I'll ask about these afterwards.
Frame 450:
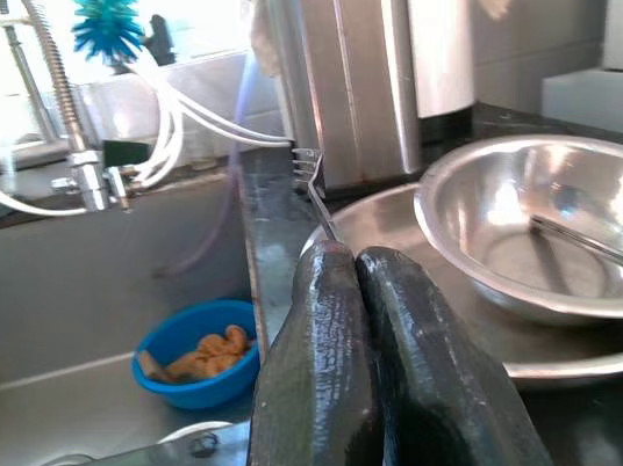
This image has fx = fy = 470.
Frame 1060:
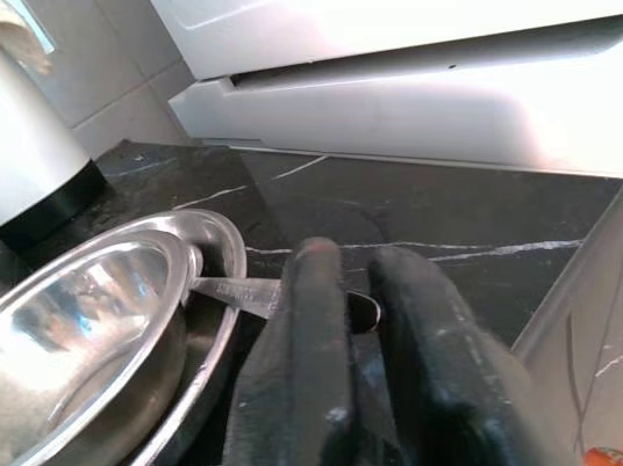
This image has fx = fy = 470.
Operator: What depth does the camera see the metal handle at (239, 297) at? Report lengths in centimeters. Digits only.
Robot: 14.9
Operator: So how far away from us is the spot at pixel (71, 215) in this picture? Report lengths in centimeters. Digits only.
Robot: 44.2
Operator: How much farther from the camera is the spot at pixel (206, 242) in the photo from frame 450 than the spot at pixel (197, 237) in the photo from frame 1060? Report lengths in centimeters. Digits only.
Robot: 37.1
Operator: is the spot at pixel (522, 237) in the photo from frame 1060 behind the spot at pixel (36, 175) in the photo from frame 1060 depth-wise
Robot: No
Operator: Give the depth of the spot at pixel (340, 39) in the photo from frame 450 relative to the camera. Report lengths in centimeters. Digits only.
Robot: 35.4
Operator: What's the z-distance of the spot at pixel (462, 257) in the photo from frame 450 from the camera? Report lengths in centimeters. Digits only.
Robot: 17.6
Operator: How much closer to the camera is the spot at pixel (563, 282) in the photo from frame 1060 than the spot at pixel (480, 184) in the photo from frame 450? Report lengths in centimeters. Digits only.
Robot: 8.0
